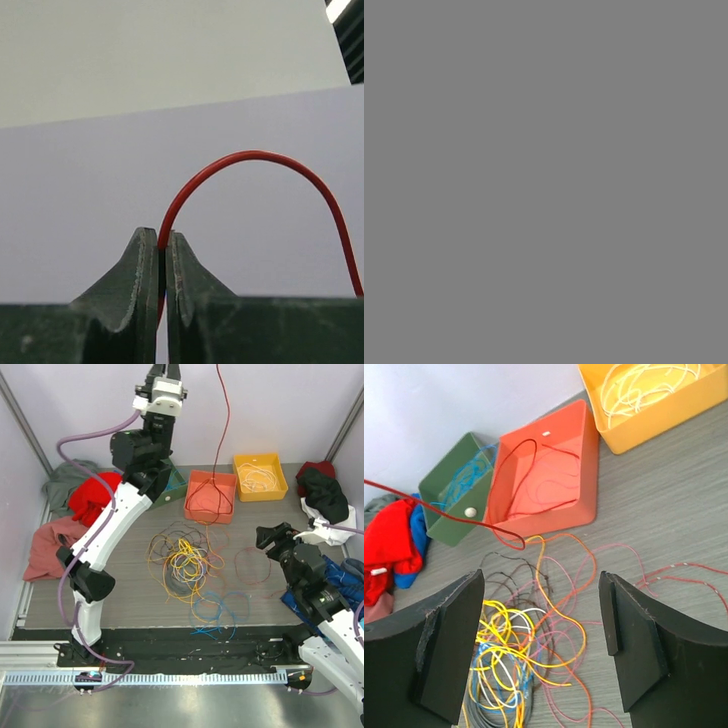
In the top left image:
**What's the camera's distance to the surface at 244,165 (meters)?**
Approximately 0.542 m

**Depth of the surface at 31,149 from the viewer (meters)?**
Approximately 0.524 m

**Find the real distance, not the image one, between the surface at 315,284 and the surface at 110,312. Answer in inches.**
Approximately 19.8 in

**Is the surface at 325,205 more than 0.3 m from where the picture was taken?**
Yes

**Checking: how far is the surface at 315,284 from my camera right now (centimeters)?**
Approximately 52.4 cm

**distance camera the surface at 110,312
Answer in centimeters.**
Approximately 7.2 cm

